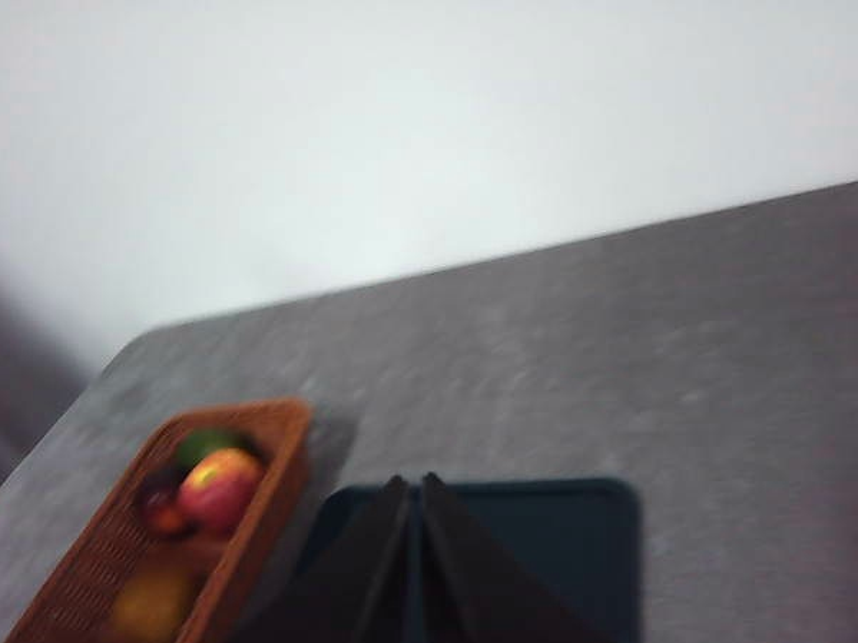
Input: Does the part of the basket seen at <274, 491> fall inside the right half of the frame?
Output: no
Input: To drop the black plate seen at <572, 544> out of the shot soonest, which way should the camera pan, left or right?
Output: left
